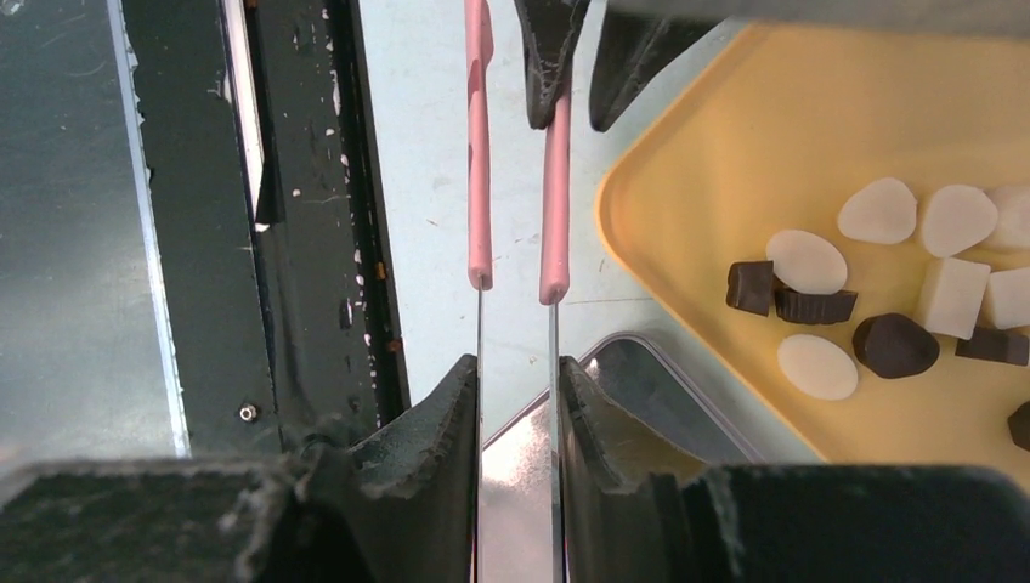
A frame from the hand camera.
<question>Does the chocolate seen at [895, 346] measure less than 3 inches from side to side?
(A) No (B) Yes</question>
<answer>B</answer>
